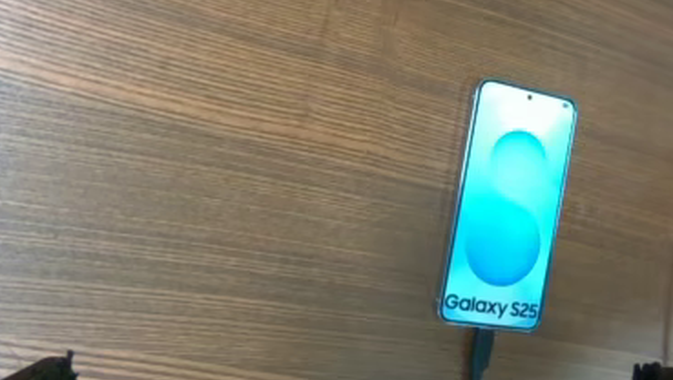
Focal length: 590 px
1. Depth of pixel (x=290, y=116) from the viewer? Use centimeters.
Approximately 32.4 cm.
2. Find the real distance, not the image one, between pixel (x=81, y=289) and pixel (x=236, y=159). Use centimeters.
Straight line: 10.0 cm.
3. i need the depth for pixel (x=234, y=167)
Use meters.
Roughly 0.317 m.
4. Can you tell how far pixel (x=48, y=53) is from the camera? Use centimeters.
Pixel (x=48, y=53) sits about 29.1 cm away.
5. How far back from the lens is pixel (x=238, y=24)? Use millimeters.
314 mm.
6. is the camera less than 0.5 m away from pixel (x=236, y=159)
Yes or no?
Yes.
